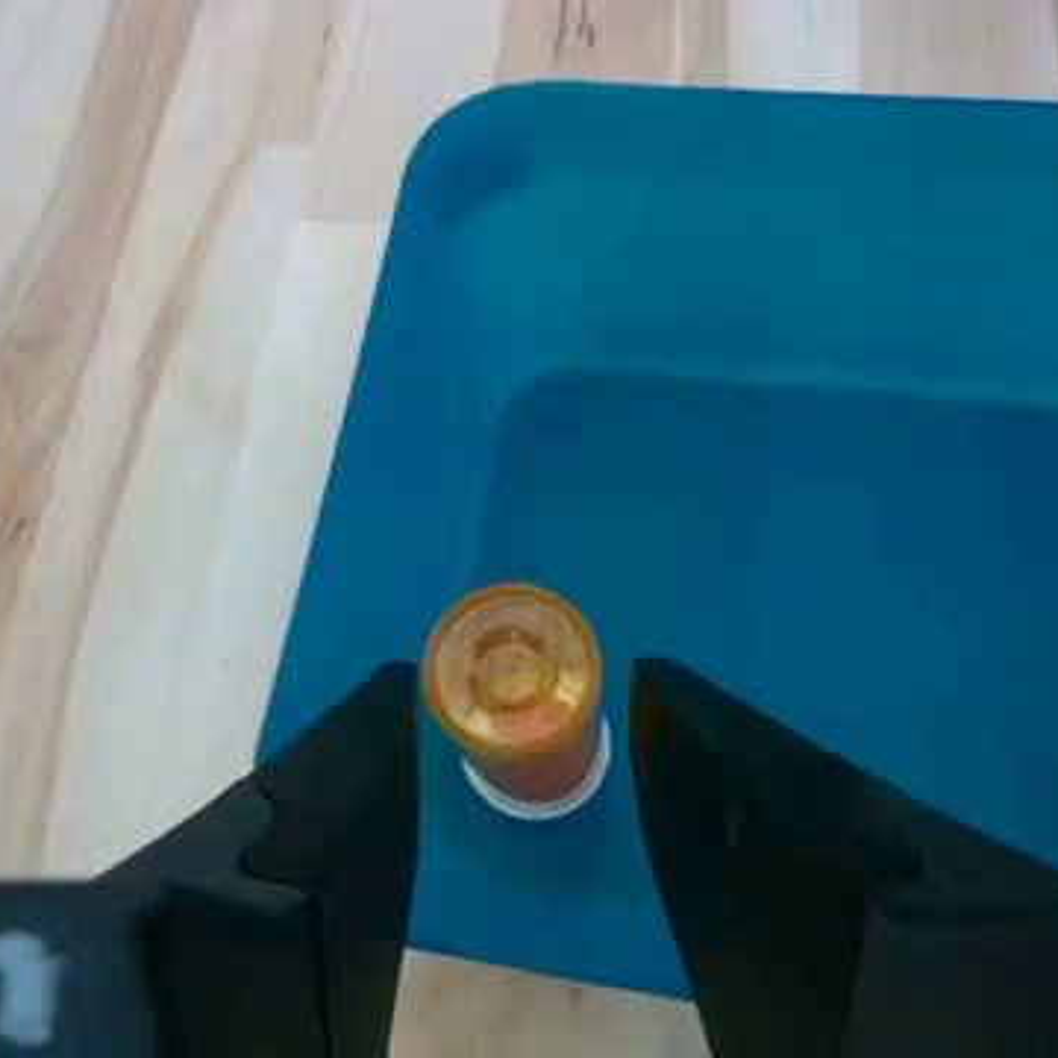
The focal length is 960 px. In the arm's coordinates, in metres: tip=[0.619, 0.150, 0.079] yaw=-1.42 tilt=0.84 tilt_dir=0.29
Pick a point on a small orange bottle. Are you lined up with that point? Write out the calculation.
Small orange bottle: pixel (509, 662)
Going straight down, the gripper lands at: (536, 705)
Gap right in the image: about -0.003 m
Gap up in the image: about 0.005 m
Image right, in the arm's axes = (cos(yaw), sin(yaw)) = (cos(-1.42), sin(-1.42)) = (0.150, -0.989)
Image up, in the arm's axes = (-sin(yaw), cos(yaw)) = (0.989, 0.150)
Move = gap right * image right + gap up * image up = -0.003 * (0.150, -0.989) + 0.005 * (0.989, 0.150) = (0.004, 0.004) m
Goal = tip + move = (0.619, 0.150) + (0.004, 0.004) = (0.623, 0.154) m
Length of the move = sqrt(0.004^2 + 0.004^2) = 0.006 m
Lined up (within 0.02 m)? 0.006 < 0.02, so yes
